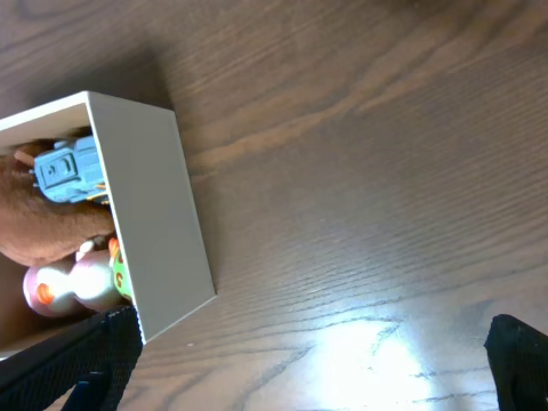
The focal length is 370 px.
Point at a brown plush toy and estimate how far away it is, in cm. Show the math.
Location: (35, 228)
Endpoints: (12, 156), (62, 257)
Apparent span = sqrt((62 - 12)^2 + (257 - 156)^2) = 113 px
Physical span: about 10.1 cm
Depth = focal length * physical span / apparent span = 370 * 10.1 / 113 = 33.1 cm
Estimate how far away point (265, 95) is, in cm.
33.1
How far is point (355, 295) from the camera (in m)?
0.326
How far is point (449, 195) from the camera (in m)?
0.300
